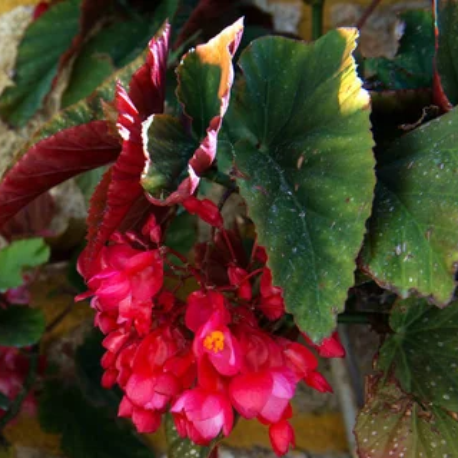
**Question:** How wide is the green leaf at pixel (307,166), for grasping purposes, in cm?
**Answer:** ~6.7 cm

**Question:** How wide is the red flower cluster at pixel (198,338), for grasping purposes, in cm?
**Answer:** ~11.7 cm

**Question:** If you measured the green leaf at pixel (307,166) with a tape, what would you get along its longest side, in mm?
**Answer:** ~143 mm

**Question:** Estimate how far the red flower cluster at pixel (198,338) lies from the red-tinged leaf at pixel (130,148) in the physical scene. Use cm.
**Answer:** ~9.5 cm

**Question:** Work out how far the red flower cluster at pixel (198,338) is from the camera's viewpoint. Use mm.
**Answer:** ~593 mm

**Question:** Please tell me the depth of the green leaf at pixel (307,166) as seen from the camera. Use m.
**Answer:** ~0.611 m

